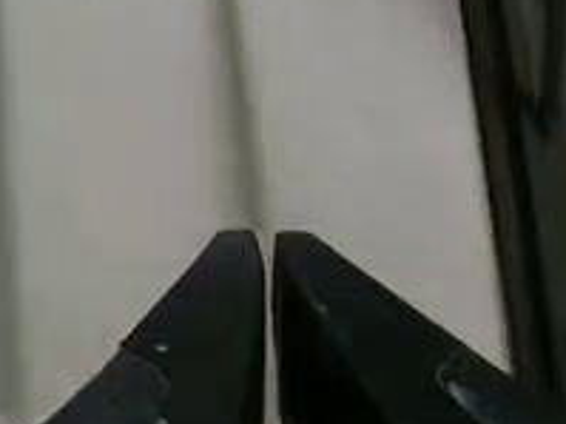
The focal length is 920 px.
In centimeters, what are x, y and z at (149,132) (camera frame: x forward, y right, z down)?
(25.9, -3.8, -2.3)

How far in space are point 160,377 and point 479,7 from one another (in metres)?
0.252

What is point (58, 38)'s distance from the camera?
253 mm

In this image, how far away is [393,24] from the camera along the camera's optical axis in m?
0.289

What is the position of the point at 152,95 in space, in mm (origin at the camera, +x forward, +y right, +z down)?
(261, -38, -34)

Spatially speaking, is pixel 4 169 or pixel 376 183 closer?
pixel 4 169

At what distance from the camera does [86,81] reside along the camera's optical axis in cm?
25.4

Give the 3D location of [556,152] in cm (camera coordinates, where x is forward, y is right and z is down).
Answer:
(30.0, 8.5, -2.0)

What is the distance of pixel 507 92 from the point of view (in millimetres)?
299

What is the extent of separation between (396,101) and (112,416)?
9.12 inches

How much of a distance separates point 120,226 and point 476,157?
0.113m

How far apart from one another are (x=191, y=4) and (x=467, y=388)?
21.4 centimetres

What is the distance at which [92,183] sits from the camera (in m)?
0.252

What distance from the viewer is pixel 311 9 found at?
0.919ft

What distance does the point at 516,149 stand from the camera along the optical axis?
29.8 centimetres

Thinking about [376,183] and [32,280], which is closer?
[32,280]

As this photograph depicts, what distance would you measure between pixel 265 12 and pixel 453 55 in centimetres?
6.3

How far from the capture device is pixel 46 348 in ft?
0.801

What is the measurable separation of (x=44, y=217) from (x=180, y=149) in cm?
4.3

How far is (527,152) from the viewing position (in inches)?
11.76
